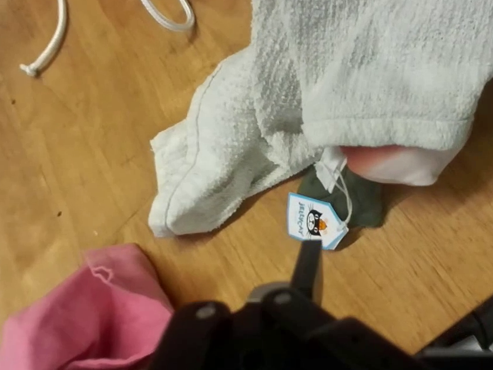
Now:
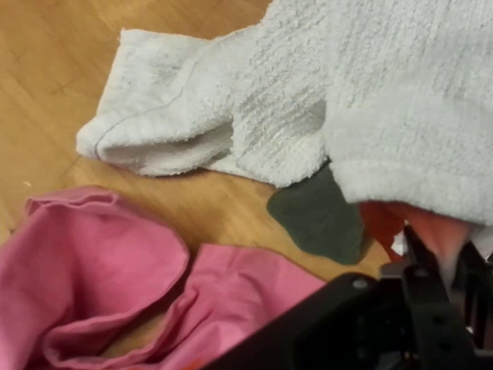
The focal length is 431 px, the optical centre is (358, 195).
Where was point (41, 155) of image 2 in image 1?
[107, 212]
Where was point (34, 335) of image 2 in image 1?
[56, 365]
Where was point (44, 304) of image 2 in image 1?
[70, 341]
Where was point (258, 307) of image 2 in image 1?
out of view
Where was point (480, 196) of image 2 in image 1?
moved
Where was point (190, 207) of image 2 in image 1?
[194, 275]
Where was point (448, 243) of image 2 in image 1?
moved
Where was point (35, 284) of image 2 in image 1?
[68, 323]
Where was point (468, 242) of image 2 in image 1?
on the gripper
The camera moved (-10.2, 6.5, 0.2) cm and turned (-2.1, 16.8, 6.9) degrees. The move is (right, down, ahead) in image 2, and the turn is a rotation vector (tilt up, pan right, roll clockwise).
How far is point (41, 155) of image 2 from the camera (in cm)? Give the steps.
Match in image 1: (107, 212)
Lens distortion: small
Without the rotation = (107, 212) rotated by (2.1, -16.8, -6.9) degrees = (-99, 245)
Parallax in x = -99 - 41 = -140 px
Pixels from centre = -99 - 358 = -457 px
Depth = (focal length * move right - pixels from centre * move ahead) / parallax = (431 * (-10.2) - (-457) * 0.2) / (-140) = (-4396.2 - (-91.4)) / (-140) = -4304.8 / (-140) = 30.7 cm
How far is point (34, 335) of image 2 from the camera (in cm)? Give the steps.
Match in image 1: (56, 365)
Lens distortion: small
Without the rotation = (56, 365) rotated by (2.1, -16.8, -6.9) degrees = (-147, 450)
Parallax in x = -147 - 34 = -181 px
Pixels from centre = -147 - 358 = -505 px
Depth = (focal length * move right - pixels from centre * move ahead) / parallax = (431 * (-10.2) - (-505) * 0.2) / (-181) = (-4396.2 - (-101)) / (-181) = -4295.2 / (-181) = 23.7 cm
